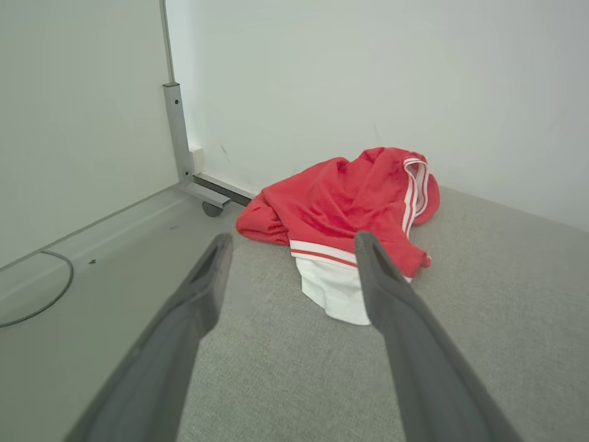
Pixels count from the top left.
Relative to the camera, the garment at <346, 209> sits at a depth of 35.2 cm.
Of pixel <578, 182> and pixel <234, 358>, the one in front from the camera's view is pixel <234, 358>.
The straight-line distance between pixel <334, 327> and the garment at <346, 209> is 14.4 cm.
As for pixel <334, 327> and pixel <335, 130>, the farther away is pixel <335, 130>.
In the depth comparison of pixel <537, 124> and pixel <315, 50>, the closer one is pixel <537, 124>.
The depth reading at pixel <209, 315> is 8.1 cm.
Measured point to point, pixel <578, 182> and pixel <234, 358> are 66.8 cm apart.
